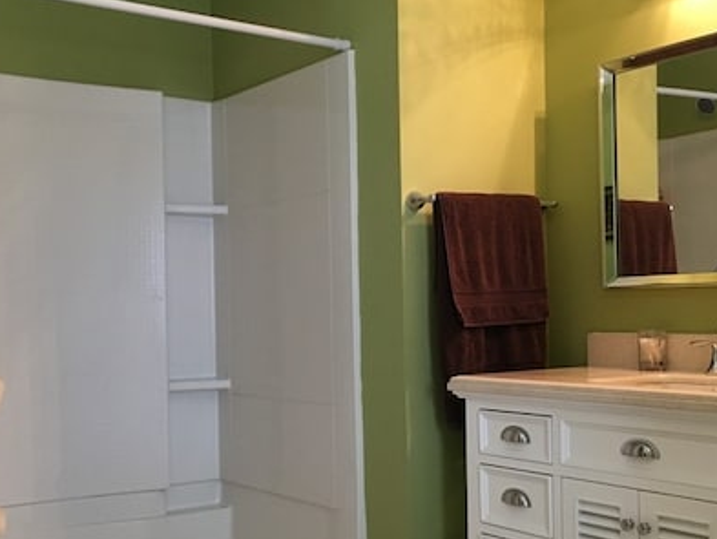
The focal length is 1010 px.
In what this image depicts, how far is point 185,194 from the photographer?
3569 millimetres

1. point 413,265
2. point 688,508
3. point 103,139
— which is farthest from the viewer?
point 103,139

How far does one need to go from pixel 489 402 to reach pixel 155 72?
1.75 m

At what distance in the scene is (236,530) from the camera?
3.50m

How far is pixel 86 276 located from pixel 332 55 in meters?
1.08

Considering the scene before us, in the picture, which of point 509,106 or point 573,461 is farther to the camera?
point 509,106

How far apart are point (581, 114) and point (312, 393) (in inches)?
45.2

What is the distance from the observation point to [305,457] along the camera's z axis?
3099 mm

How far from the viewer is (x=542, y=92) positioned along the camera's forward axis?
3.08m

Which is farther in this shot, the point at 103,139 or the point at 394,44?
the point at 103,139

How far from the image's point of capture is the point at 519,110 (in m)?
3.03

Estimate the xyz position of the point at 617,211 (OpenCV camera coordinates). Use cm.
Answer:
(72, -16, 281)

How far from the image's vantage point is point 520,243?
286cm

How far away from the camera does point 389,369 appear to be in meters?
2.78

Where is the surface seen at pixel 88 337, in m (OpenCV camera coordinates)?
(-0.88, 0.22, 3.27)

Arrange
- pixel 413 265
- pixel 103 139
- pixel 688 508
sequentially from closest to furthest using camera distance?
pixel 688 508 < pixel 413 265 < pixel 103 139

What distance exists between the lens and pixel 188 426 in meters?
3.52

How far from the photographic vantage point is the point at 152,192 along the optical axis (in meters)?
3.39

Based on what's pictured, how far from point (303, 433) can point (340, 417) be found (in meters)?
0.22

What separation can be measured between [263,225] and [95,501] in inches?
41.7

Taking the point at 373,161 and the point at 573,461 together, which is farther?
the point at 373,161

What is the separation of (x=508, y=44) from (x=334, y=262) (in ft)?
2.69

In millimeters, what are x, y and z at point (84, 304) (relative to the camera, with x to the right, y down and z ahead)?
(-893, 113, 3270)
